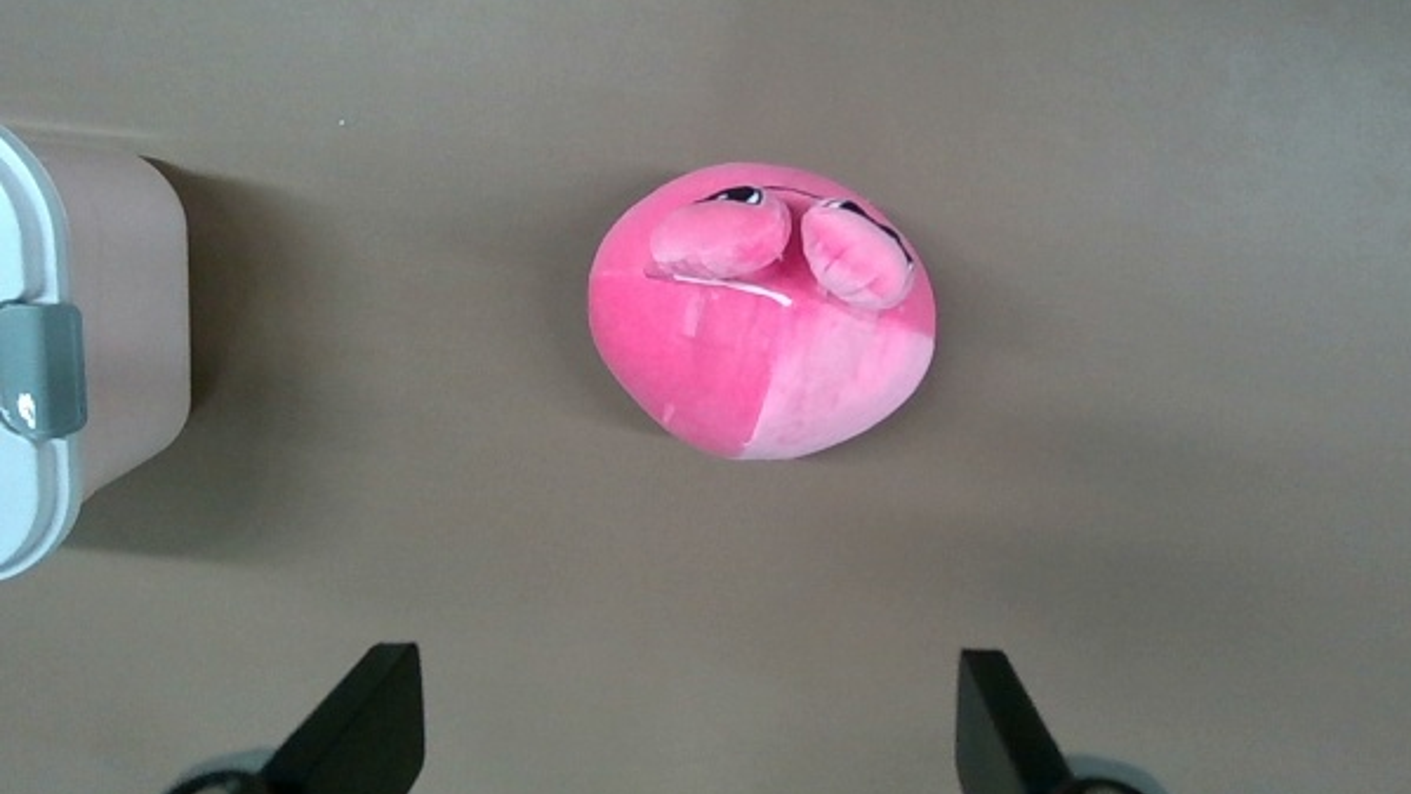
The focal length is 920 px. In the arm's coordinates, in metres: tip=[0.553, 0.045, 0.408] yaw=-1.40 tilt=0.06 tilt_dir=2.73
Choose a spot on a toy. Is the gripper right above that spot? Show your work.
Toy: pixel (762, 307)
Where the gripper would land: (752, 365)
Error right in the image ≈ 0.005 m
Error up in the image ≈ 0.030 m
Image right, in the arm's axes = (cos(yaw), sin(yaw)) = (cos(-1.40), sin(-1.40)) = (0.170, -0.985)
Image up, in the arm's axes = (-sin(yaw), cos(yaw)) = (0.985, 0.170)
Move = error right × image right + error up × image up = 0.005 × (0.170, -0.985) + 0.030 × (0.985, 0.170) = (0.030, 0.000) m
New position = tip + move = (0.553, 0.045) + (0.030, 0.000) = (0.583, 0.045) m
Length of the move = √(0.030² + 0.000²) = 0.030 m
Lined up (within 0.02 m)? 0.030 ≥ 0.02, so no
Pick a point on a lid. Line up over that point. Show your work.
Lid: pixel (38, 319)
Where the gripper would land: (752, 365)
Error right in the image ≈ -0.315 m
Error up in the image ≈ 0.031 m
Image right, in the arm's axes = (cos(yaw), sin(yaw)) = (cos(-1.40), sin(-1.40)) = (0.170, -0.985)
Image up, in the arm's axes = (-sin(yaw), cos(yaw)) = (0.985, 0.170)
Move = error right × image right + error up × image up = -0.315 × (0.170, -0.985) + 0.031 × (0.985, 0.170) = (-0.023, 0.316) m
New position = tip + move = (0.553, 0.045) + (-0.023, 0.316) = (0.530, 0.361) m
Length of the move = √((-0.023)² + 0.316²) = 0.317 m
Already lined up (within 0.02 m)? 0.317 ≥ 0.02, so no
